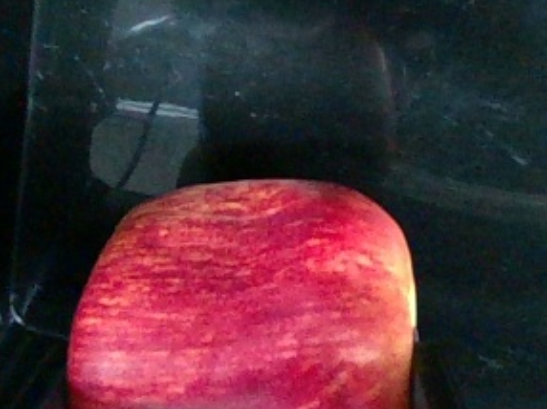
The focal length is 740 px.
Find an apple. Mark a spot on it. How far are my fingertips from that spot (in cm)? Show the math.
Where the fingertips would meet: pixel (248, 376), depth ≈ 16.4 cm
Apple: pixel (243, 354), depth ≈ 12.5 cm
Forward = object depth − fingertip depth = 12.5 − 16.4 = -3.9 cm
Right of the fingertips ≈ 0.2 cm
Down from the fingertips ≈ -1.8 cm
Straight-line distance = √(forward² + right² + down²) = √((-3.9)² + 0.2² + (-1.8)²) = 4.3 cm
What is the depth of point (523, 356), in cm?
22.7
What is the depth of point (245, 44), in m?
0.191
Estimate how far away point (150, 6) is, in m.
0.189
